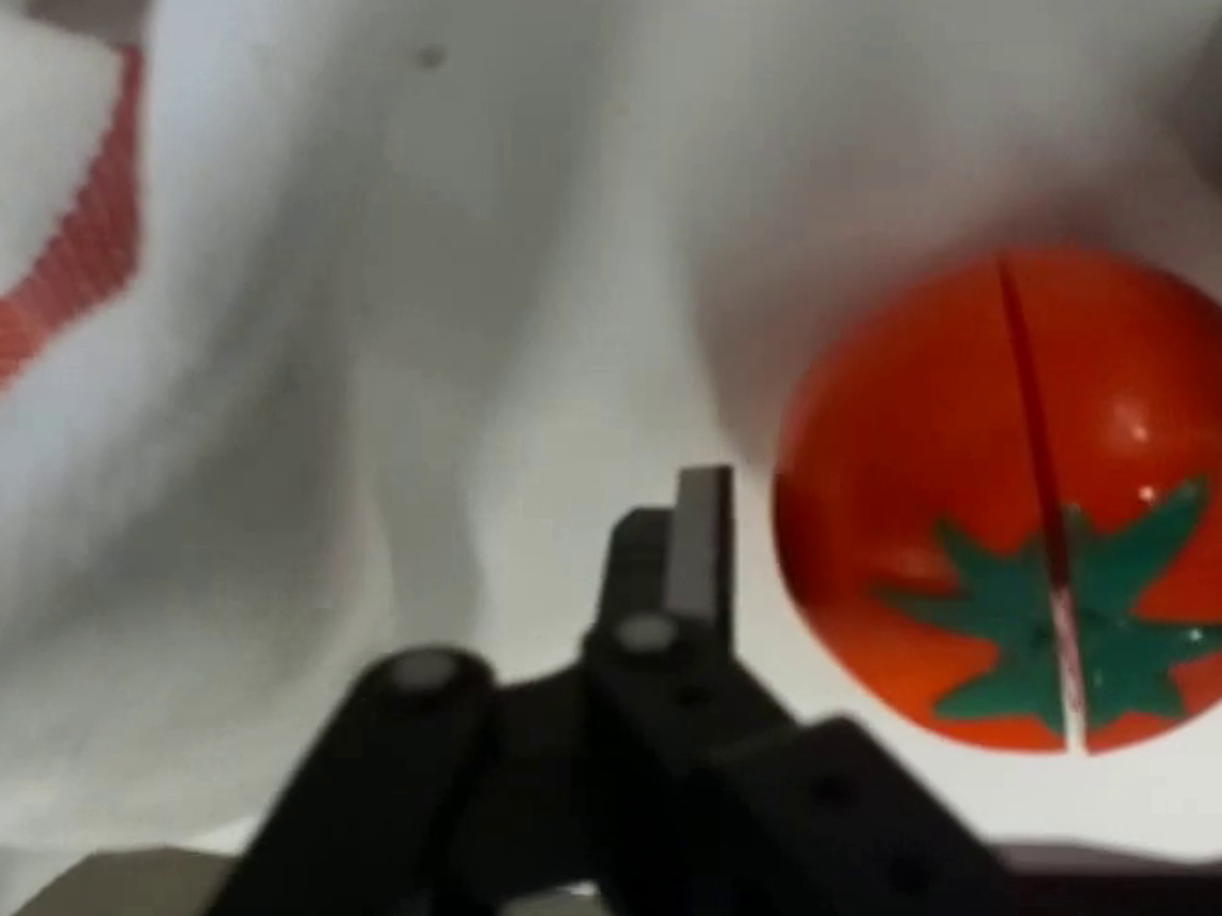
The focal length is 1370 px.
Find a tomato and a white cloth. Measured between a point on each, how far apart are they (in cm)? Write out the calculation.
Tomato: at (1043, 471), depth ≈ 13.8 cm
White cloth: at (8, 493), depth ≈ 8.4 cm
Difference across the image ≈ 7.5 cm
Depth difference = 13.8 - 8.4 = 5.4 cm
Straight-line distance = √(difference across the image² + depth difference²) = √(7.5² + 5.4²) = 9.2 cm
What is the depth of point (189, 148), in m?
0.082
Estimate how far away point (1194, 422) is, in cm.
14.0
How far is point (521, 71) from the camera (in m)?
0.154
